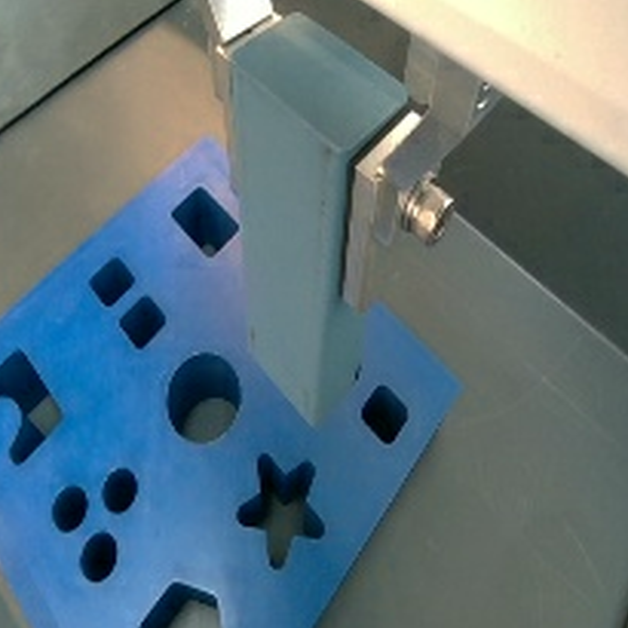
How far off is the spot at pixel 222,154 from whoever took this picture (inches)? Number only.

14

How far off is the spot at pixel 543,546 from whoever took this picture (inches)? Number only.

12

How far off is the spot at pixel 93,261 from whoever took this picture (inches)? Number only.

12

How far off is the spot at pixel 99,26 from whoever took this picture (inches)? Number only.

18

